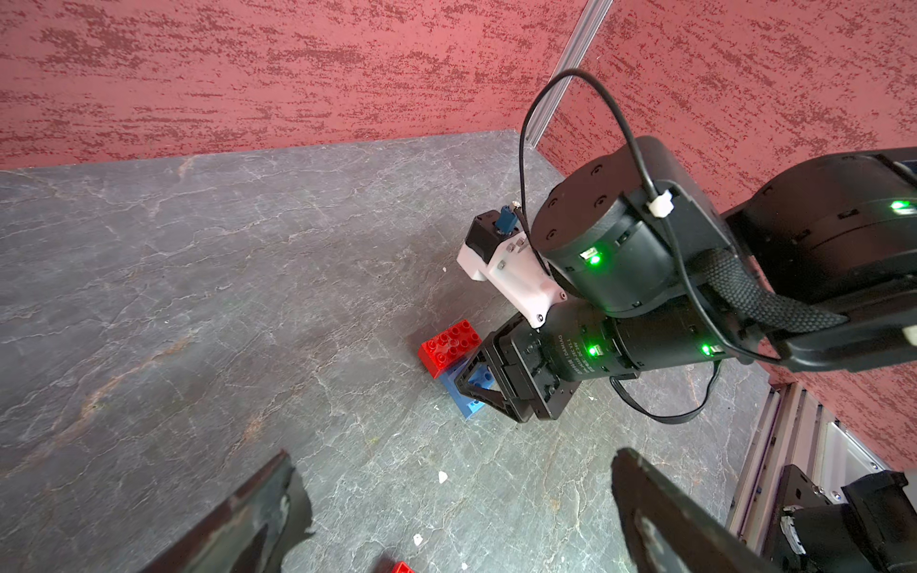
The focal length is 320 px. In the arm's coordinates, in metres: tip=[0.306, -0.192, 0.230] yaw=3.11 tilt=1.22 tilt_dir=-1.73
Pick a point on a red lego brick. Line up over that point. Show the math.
Red lego brick: at (456, 341)
Spot straight below the gripper: (362, 542)
Error right in the image ≈ 0.064 m
Error up in the image ≈ 0.160 m
Image right, in the arm's axes = (cos(yaw), sin(yaw)) = (cos(3.11), sin(3.11)) = (-1.000, 0.032)
Image up, in the arm's axes = (-sin(yaw), cos(yaw)) = (-0.032, -1.000)
Move = error right × image right + error up × image up = 0.064 × (-1.000, 0.032) + 0.160 × (-0.032, -1.000) = (-0.069, -0.158) m
New position = tip + move = (0.306, -0.192) + (-0.069, -0.158) = (0.237, -0.350) m
Distance to move = √((-0.069)² + (-0.158)²) = 0.172 m
Already lined up (within 0.02 m)? 0.172 ≥ 0.02, so no
